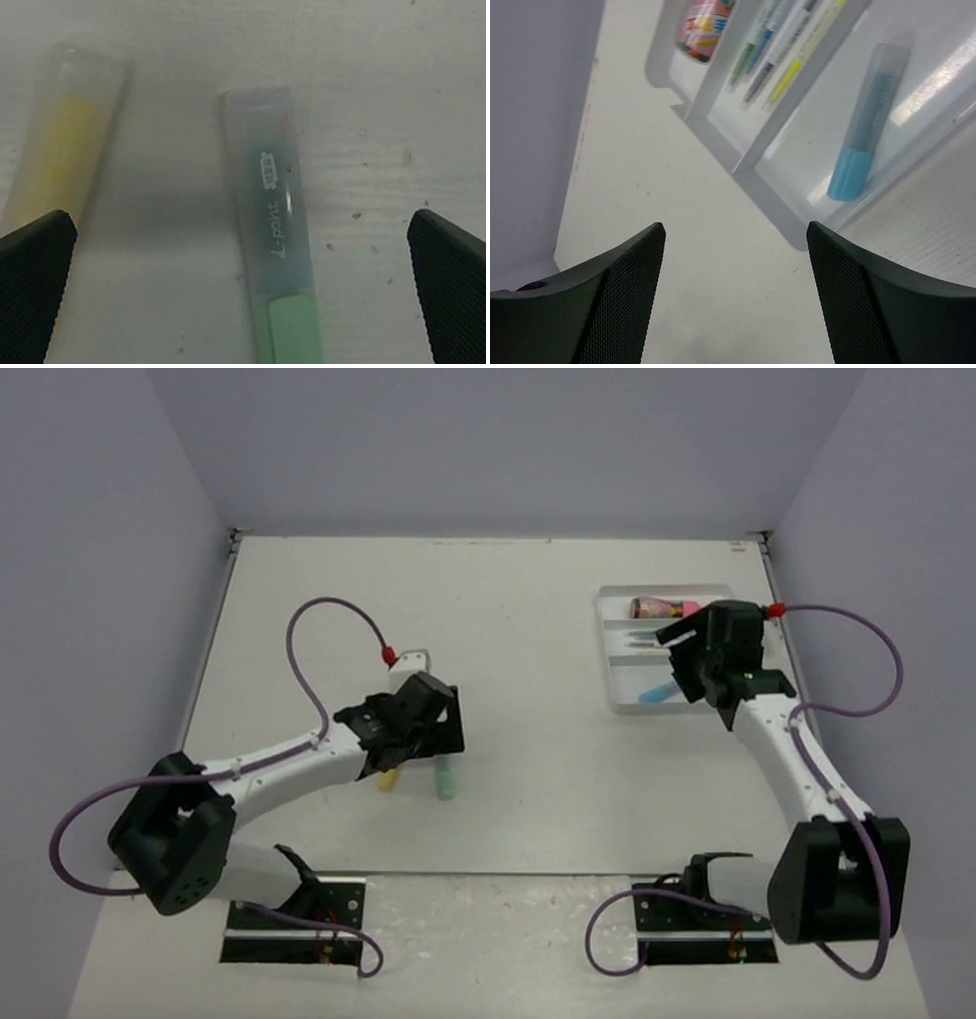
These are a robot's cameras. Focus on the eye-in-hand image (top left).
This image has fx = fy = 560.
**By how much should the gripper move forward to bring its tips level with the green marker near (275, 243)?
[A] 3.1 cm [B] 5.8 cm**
[A] 3.1 cm

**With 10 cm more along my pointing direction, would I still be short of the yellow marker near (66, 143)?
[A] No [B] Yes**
[A] No

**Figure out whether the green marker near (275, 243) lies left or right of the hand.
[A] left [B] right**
[B] right

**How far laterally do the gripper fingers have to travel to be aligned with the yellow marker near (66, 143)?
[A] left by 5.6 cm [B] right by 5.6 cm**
[A] left by 5.6 cm

